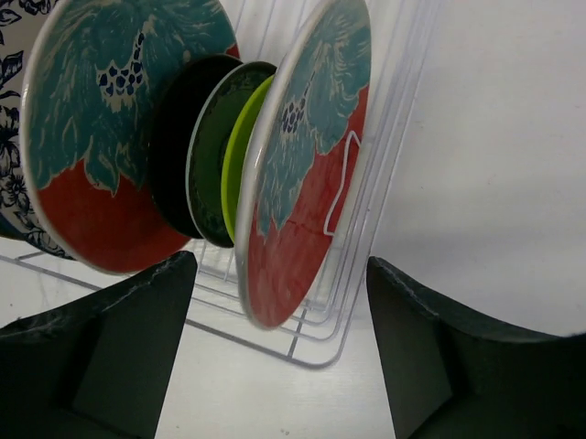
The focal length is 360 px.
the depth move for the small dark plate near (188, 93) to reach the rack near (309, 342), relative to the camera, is farther
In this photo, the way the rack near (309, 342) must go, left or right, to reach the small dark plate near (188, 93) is left.
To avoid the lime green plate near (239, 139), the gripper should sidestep right.
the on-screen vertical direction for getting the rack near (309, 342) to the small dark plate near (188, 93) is up
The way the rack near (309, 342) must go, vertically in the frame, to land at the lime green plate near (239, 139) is up.
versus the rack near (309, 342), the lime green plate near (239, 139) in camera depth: closer
